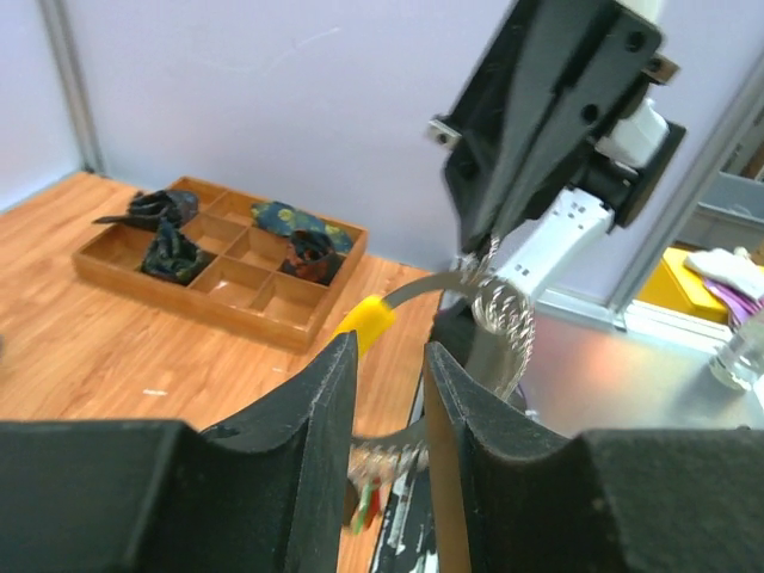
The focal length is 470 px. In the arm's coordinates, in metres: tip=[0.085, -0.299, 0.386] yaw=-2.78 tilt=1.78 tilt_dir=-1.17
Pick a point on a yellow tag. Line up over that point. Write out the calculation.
Yellow tag: pixel (373, 316)
Spot straight below the gripper: below the picture
Gap right in the picture ~ -0.004 m
Gap up in the picture ~ 0.036 m
Picture right, in the arm's axes = (cos(yaw), sin(yaw)) = (cos(-2.78), sin(-2.78)) = (-0.935, -0.354)
Picture up, in the arm's axes = (-sin(yaw), cos(yaw)) = (0.354, -0.935)
Move = gap right * picture right + gap up * picture up = -0.004 * (-0.935, -0.354) + 0.036 * (0.354, -0.935) = (0.016, -0.032) m
Goal = tip + move = (0.085, -0.299) + (0.016, -0.032) = (0.101, -0.331) m
Length of the move = sqrt(0.016**2 + (-0.032)**2) = 0.036 m
Lined up before moving (within 0.02 m)? 0.036 >= 0.02, so no
